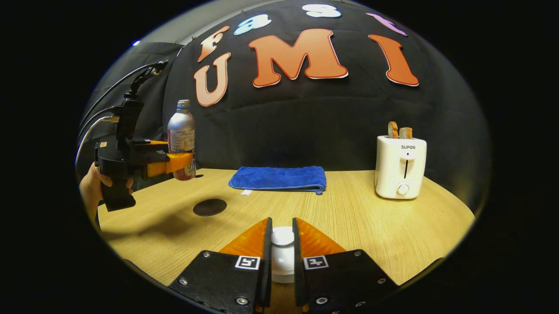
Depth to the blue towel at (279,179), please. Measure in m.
I'd say 0.458 metres.
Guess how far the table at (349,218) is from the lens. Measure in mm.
It's 232 millimetres away.
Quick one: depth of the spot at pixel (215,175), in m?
Depth: 0.631 metres.
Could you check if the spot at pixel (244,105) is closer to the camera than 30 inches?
Yes.
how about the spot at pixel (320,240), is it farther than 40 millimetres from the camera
Yes.
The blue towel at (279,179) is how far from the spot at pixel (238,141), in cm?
My estimate is 29.6 centimetres.
